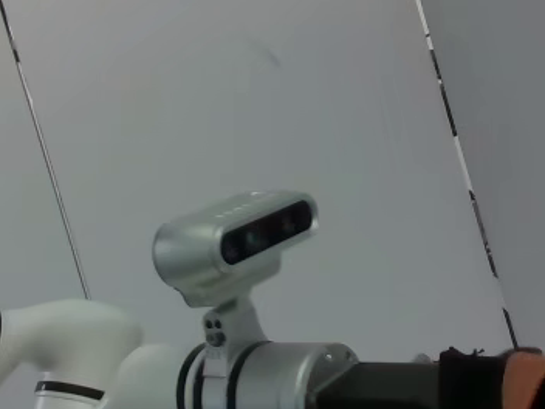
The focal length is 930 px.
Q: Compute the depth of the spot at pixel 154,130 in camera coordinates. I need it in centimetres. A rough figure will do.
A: 89 centimetres
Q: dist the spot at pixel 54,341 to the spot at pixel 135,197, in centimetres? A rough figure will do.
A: 33 centimetres
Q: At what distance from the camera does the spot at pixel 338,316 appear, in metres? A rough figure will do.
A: 0.93 metres
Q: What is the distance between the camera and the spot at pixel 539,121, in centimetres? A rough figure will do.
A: 85 centimetres
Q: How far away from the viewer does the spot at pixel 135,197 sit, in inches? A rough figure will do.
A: 35 inches
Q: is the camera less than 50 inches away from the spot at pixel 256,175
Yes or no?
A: yes
